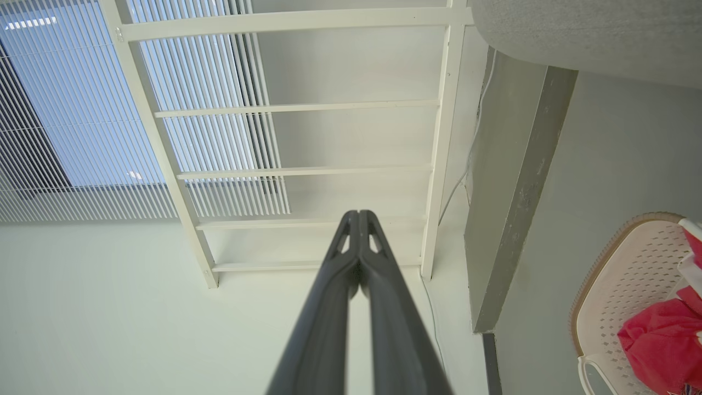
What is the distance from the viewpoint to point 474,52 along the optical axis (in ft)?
2.80

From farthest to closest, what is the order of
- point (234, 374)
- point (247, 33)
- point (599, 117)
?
point (234, 374) → point (247, 33) → point (599, 117)

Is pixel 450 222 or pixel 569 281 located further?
pixel 450 222

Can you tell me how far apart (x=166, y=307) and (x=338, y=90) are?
3.535 feet

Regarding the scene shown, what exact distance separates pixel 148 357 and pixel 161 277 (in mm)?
300

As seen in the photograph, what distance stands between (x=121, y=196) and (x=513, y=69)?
60.88 inches

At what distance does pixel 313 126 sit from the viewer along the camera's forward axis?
1027mm

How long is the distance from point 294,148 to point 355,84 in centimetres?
34.1

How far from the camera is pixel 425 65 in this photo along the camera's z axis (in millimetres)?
915

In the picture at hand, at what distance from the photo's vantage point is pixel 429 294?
40.58 inches

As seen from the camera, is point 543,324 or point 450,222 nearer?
point 543,324

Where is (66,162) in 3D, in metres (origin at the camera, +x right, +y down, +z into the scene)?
(-1.206, -0.140, 1.075)

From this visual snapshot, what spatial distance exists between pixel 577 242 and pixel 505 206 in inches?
7.65

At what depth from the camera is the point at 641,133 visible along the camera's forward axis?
0.44 metres

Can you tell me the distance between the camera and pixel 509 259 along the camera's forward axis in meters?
0.82

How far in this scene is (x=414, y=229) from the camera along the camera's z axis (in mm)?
1093

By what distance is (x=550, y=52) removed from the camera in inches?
9.86

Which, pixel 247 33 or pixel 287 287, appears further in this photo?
pixel 287 287

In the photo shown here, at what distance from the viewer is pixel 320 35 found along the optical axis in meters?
0.88

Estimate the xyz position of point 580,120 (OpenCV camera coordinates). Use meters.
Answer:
(0.496, -0.164, 0.569)

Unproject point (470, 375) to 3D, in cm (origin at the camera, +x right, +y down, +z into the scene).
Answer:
(42.8, 65.2, 95.5)

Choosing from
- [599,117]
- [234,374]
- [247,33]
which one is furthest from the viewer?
[234,374]

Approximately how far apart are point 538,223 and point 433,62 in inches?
23.97
